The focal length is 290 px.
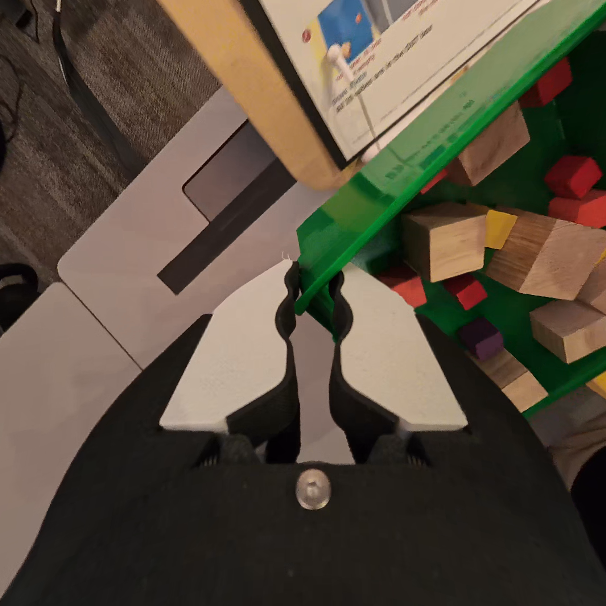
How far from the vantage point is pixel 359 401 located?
0.068 metres

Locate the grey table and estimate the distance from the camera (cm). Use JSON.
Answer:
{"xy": [118, 239], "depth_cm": 50.5}

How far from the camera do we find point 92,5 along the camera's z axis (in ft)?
3.528

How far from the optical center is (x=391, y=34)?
206 mm

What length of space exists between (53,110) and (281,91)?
151.1 centimetres

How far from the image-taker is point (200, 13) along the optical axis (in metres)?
0.170

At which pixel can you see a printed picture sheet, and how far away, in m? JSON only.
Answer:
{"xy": [363, 13], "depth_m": 0.192}

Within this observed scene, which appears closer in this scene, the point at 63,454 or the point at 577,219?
the point at 577,219

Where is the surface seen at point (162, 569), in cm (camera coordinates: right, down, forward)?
(-1.9, 3.7, 4.4)

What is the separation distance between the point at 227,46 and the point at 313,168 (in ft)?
0.354

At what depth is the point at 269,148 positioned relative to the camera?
1.445 ft

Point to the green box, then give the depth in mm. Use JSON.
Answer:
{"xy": [419, 171], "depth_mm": 106}

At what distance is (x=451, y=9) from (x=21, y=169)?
5.539ft

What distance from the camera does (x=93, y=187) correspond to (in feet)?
4.000

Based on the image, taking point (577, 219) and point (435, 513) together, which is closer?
point (435, 513)

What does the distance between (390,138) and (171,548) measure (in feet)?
0.979

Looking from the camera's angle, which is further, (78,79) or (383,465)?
(78,79)

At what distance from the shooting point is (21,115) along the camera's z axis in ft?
3.938

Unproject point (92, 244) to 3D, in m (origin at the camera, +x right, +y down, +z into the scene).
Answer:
(-0.357, -0.104, 0.513)

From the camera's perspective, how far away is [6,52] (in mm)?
1157
